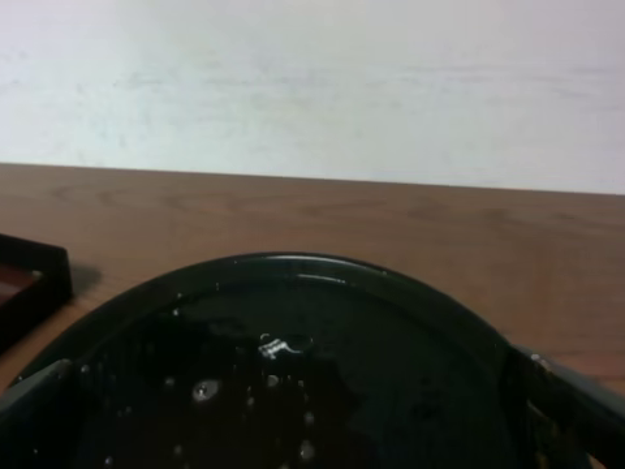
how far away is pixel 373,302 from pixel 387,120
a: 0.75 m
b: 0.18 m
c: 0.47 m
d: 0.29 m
d: 0.29 m
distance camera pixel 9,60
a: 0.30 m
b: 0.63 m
b: 0.63 m
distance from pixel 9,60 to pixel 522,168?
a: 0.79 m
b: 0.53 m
a: 0.79 m
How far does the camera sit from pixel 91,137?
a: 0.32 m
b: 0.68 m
b: 0.68 m
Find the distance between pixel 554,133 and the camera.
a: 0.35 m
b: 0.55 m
b: 0.55 m
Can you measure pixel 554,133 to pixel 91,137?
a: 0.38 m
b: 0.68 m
b: 0.68 m
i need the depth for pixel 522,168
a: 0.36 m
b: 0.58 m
b: 0.58 m
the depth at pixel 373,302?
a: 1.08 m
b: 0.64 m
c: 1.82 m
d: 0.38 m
d: 0.38 m
